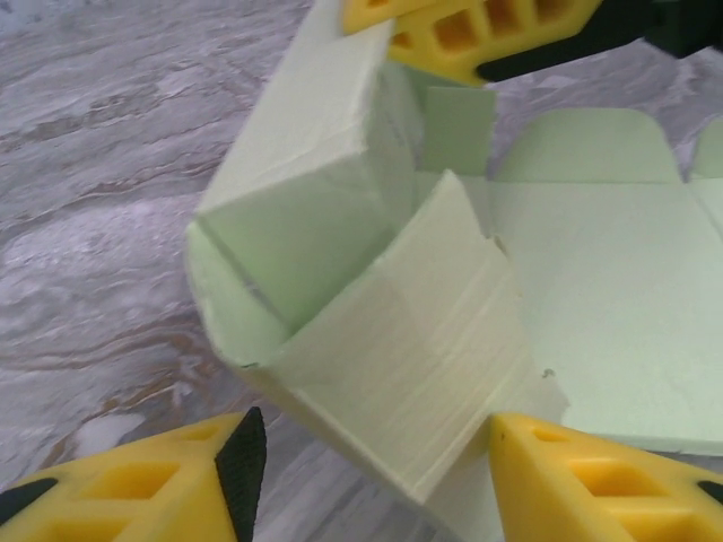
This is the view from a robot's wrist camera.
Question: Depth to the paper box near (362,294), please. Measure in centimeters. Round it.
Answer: It's roughly 7 centimeters from the lens.

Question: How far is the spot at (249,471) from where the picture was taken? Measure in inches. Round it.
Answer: Roughly 3 inches.

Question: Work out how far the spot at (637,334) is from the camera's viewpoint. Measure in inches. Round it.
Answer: Its depth is about 7 inches.

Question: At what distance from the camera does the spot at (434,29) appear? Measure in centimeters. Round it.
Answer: It's roughly 11 centimeters from the lens.

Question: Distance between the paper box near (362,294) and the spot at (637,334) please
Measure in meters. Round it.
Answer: Around 0.15 meters.

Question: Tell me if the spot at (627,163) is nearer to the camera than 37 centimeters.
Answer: Yep.

